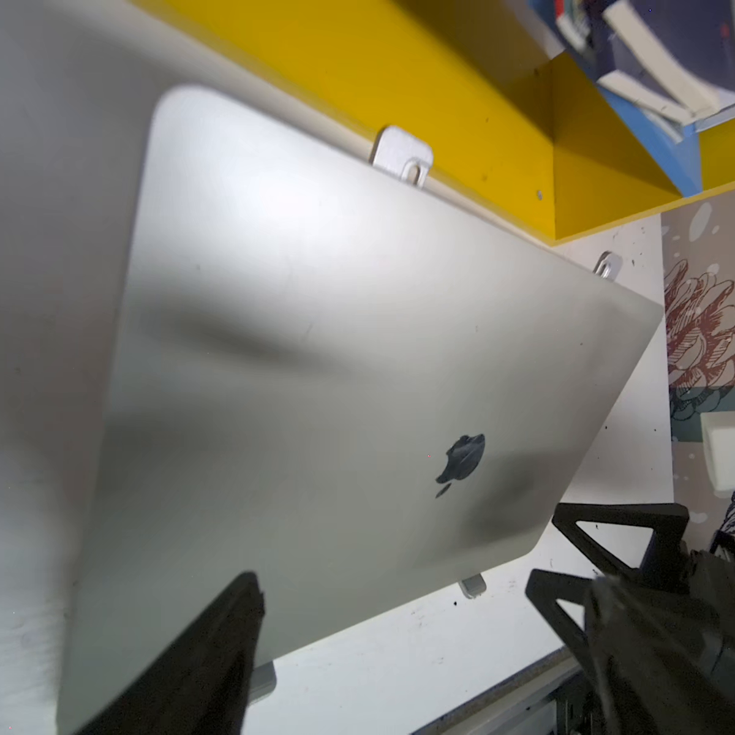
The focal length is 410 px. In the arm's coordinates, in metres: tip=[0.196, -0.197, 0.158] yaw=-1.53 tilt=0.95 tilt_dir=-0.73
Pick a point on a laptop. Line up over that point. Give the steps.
Laptop: pixel (372, 365)
Where the gripper would land: (272, 529)
Offset right in the picture ≈ 0.016 m
Offset up in the picture ≈ 0.055 m
Picture right, in the arm's axes = (cos(yaw), sin(yaw)) = (cos(-1.53), sin(-1.53)) = (0.041, -0.999)
Picture up, in the arm's axes = (-sin(yaw), cos(yaw)) = (0.999, 0.041)
Move = offset right × picture right + offset up × picture up = 0.016 × (0.041, -0.999) + 0.055 × (0.999, 0.041) = (0.056, -0.014) m
Goal = tip + move = (0.196, -0.197) + (0.056, -0.014) = (0.252, -0.211) m
Distance to move = √(0.056² + (-0.014)²) = 0.058 m
Lined up to begin with (within 0.02 m)? 0.058 ≥ 0.02, so no
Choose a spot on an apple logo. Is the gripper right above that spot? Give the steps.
Apple logo: pixel (465, 452)
Where the gripper would land: (272, 529)
Offset right in the picture ≈ 0.093 m
Offset up in the picture ≈ 0.023 m
Picture right, in the arm's axes = (cos(yaw), sin(yaw)) = (cos(-1.53), sin(-1.53)) = (0.041, -0.999)
Picture up, in the arm's axes = (-sin(yaw), cos(yaw)) = (0.999, 0.041)
Move = offset right × picture right + offset up × picture up = 0.093 × (0.041, -0.999) + 0.023 × (0.999, 0.041) = (0.027, -0.092) m
Goal = tip + move = (0.196, -0.197) + (0.027, -0.092) = (0.223, -0.289) m
Distance to move = √(0.027² + (-0.092)²) = 0.096 m
Lined up (within 0.02 m)? 0.096 ≥ 0.02, so no
